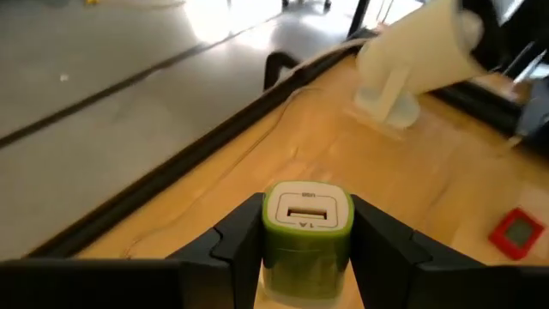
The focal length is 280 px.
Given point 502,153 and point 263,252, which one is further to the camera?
point 502,153

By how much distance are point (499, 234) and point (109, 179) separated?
1.39 metres

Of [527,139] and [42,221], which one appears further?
[42,221]

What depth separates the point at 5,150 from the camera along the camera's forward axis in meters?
1.29

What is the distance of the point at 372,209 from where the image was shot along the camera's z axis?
0.09 metres

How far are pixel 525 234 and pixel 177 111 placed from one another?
5.052 ft

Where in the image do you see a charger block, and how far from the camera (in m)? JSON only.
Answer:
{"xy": [306, 225], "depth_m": 0.083}

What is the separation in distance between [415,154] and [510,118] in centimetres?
19.1

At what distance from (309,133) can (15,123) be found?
168.9 centimetres

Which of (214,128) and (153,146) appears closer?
(214,128)

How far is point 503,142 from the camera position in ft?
1.44

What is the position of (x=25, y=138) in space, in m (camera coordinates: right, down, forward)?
(-1.228, -0.091, 1.340)

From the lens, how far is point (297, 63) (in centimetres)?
44.9

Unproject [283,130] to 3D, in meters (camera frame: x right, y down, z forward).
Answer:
(0.009, -0.040, 0.404)

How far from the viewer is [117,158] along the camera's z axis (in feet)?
4.36

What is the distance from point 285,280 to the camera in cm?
9.0

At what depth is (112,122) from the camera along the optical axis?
1.46 metres

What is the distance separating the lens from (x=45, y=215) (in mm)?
1129
